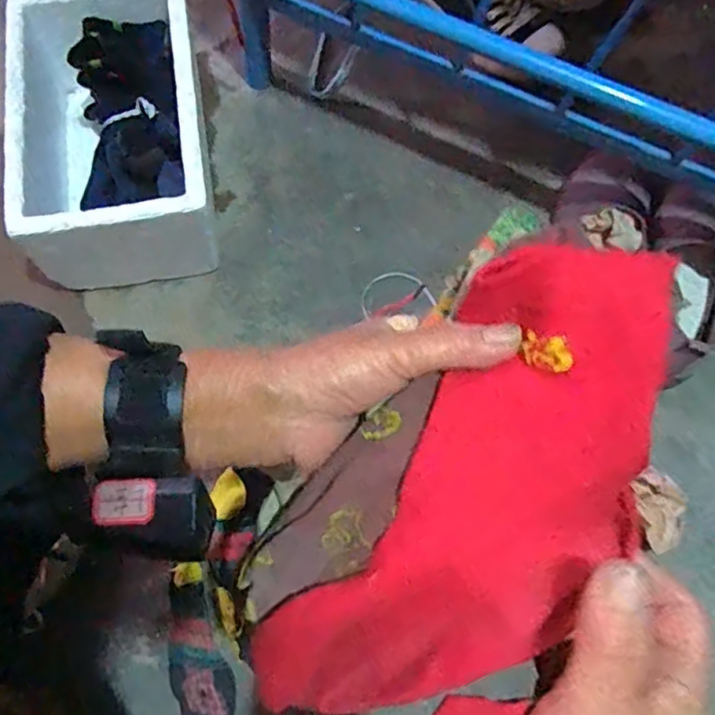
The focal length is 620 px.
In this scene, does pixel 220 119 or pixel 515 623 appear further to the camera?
pixel 220 119

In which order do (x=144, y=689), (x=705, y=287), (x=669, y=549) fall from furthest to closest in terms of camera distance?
(x=705, y=287)
(x=669, y=549)
(x=144, y=689)

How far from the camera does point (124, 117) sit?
611 millimetres

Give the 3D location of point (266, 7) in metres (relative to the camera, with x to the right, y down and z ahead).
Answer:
(-0.102, -0.378, 0.644)

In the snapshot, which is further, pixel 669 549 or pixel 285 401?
pixel 669 549

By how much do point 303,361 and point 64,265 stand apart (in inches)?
16.16

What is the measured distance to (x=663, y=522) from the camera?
0.611 m

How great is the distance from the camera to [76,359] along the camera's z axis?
26.5cm

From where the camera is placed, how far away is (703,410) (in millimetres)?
675

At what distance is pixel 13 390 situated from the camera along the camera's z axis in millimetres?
265

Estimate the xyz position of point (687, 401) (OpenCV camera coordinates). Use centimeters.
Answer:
(30.8, 4.0, 67.5)

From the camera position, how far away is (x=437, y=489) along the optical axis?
0.916 ft

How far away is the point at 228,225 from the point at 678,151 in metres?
0.432

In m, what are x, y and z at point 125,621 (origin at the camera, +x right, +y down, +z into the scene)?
(-0.228, 0.254, 0.578)

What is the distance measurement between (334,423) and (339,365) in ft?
0.093

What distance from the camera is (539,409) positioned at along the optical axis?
0.282 meters

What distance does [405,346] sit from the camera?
0.284m

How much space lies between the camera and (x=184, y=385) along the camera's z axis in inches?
10.63

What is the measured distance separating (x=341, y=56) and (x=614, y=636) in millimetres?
679

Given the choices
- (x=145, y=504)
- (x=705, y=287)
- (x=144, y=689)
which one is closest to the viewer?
(x=145, y=504)

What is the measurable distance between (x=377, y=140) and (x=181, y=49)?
26.8cm

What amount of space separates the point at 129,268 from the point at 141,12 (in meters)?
0.269

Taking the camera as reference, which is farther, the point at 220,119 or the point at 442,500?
the point at 220,119
